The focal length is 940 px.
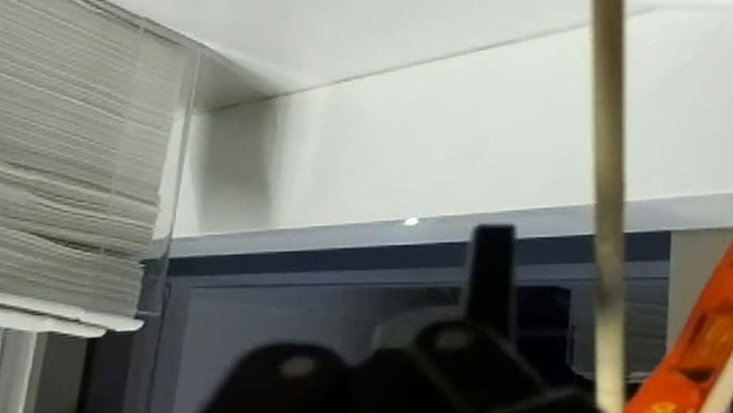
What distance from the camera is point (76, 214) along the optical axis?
575 millimetres

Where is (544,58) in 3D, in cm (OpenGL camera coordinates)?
(10.4, 8.7, -54.2)

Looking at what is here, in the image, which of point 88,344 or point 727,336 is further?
point 88,344

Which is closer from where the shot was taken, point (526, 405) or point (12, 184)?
point (526, 405)

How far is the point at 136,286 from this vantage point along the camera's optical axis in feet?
1.996

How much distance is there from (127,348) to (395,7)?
34.93 inches

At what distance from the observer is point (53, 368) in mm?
1234

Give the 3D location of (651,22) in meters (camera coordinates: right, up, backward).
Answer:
(0.152, 0.099, -0.487)

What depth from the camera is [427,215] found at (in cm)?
59.4

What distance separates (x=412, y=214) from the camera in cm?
60.5

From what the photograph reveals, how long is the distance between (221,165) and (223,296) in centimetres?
67.4

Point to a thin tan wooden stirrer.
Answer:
(608,95)

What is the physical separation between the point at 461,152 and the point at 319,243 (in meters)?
0.224

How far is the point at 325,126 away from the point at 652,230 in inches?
9.63

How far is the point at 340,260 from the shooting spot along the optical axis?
96.8 cm

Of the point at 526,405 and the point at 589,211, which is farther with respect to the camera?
the point at 589,211

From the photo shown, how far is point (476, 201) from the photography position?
563 millimetres

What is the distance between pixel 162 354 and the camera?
1344mm
